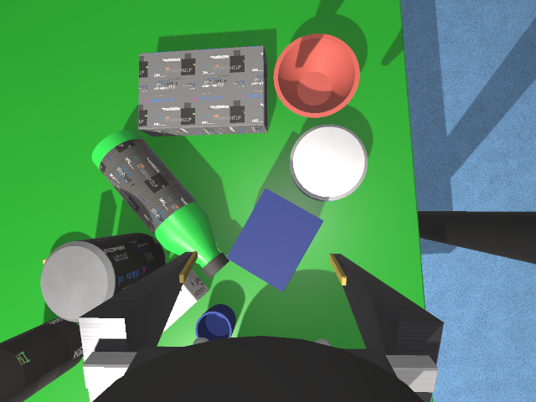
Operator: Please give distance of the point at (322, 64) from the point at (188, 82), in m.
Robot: 0.157
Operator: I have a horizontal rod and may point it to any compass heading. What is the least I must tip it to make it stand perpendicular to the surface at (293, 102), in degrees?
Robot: 32
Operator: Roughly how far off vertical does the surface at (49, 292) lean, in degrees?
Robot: 90
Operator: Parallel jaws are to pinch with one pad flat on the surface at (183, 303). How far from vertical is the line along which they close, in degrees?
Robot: 0
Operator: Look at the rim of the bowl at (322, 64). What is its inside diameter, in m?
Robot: 0.082
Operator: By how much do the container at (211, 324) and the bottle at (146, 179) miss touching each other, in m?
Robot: 0.037
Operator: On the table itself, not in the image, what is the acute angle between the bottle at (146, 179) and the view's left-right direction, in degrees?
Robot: 48
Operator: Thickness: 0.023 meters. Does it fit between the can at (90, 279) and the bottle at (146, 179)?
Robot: no
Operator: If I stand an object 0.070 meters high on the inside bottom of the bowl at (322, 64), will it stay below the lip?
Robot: no
